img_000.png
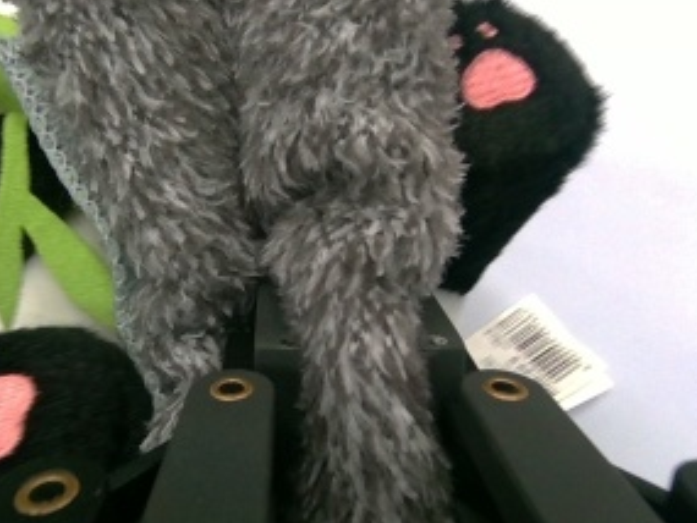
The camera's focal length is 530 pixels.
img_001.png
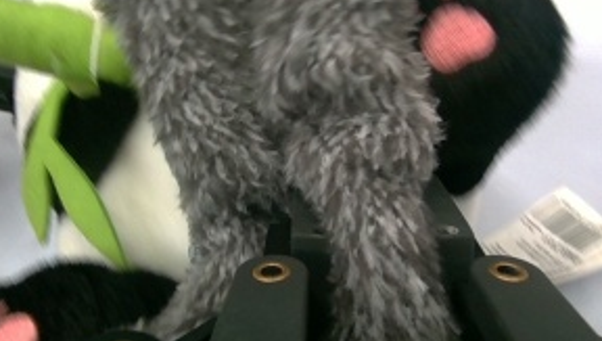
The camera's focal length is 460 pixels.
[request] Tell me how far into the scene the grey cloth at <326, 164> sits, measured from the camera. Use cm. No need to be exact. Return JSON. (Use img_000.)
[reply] {"estimate_cm": 8}
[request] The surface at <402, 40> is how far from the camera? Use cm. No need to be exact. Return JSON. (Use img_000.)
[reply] {"estimate_cm": 8}
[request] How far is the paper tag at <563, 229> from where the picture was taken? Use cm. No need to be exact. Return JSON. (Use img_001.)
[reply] {"estimate_cm": 17}
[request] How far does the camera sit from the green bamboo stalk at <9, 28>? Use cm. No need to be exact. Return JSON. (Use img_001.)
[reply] {"estimate_cm": 13}
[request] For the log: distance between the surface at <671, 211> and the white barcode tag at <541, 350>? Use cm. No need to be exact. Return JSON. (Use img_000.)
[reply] {"estimate_cm": 7}
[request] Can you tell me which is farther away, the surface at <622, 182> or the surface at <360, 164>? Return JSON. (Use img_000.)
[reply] {"estimate": "surface at <622, 182>"}
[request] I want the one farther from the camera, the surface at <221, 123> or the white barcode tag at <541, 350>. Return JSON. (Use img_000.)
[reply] {"estimate": "white barcode tag at <541, 350>"}
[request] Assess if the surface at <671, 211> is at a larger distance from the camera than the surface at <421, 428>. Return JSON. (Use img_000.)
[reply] {"estimate": true}
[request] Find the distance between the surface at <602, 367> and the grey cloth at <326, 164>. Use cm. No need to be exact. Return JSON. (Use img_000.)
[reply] {"estimate_cm": 14}
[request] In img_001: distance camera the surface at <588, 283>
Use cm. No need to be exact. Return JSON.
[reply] {"estimate_cm": 16}
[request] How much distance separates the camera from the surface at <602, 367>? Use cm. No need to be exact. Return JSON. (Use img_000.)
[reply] {"estimate_cm": 18}
